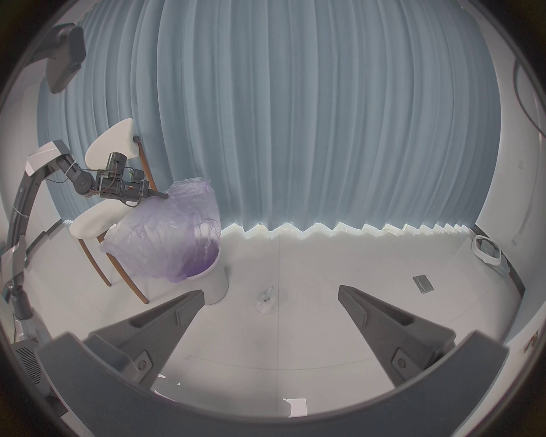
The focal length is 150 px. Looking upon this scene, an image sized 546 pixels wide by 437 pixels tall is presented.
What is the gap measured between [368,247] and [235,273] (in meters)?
0.796

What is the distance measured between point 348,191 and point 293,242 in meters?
0.457

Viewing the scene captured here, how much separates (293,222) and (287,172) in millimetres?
328

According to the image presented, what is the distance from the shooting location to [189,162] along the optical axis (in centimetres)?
80.1

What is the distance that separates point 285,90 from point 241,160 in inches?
16.62

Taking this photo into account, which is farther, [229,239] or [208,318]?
[229,239]

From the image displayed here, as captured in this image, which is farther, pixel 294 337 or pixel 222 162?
pixel 222 162

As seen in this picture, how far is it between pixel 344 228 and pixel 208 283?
2.985 feet

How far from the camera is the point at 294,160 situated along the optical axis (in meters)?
0.768

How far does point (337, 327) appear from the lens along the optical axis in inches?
18.36

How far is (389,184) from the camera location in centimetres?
73.7

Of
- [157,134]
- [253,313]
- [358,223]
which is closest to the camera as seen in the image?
[253,313]

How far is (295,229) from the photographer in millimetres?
995

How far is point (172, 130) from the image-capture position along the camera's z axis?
647 mm

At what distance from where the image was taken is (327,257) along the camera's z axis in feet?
2.535

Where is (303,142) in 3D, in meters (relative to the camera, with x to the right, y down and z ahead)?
(0.161, -0.389, 0.687)

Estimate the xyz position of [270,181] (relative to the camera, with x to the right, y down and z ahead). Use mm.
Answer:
(-4, -206, 771)

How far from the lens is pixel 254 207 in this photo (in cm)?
93.1

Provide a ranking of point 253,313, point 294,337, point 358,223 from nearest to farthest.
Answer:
point 294,337, point 253,313, point 358,223

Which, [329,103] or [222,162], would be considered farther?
[222,162]

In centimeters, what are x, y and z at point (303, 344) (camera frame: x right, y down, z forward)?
(11.6, 45.2, 43.0)

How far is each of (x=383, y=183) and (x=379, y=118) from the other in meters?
0.373

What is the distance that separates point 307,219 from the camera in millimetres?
906
